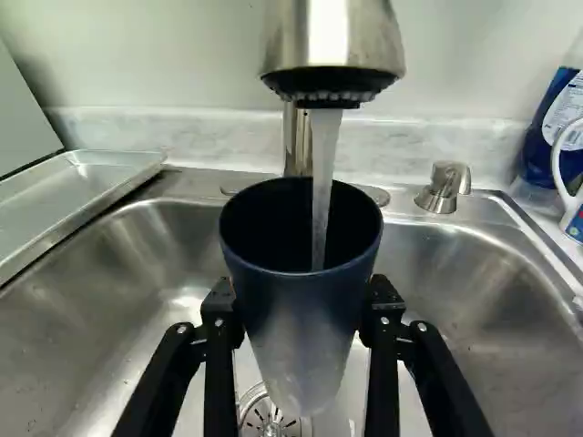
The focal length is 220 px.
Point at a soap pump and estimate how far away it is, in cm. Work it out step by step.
Pixel: (444, 188)
Opposite edges: (432, 212), (460, 163)
Size in pixels = sqrt((460 - 432)**2 + (212 - 163)**2) = 56 px
Actual size ~ 7.0 cm
Depth = focal length * actual size / size in pixels = 220 * 7.0 / 56 = 27.5 cm
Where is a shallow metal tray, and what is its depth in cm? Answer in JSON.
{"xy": [86, 188], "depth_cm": 37.5}
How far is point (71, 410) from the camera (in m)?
0.26
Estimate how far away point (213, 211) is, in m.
0.33
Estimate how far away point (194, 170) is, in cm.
40.0
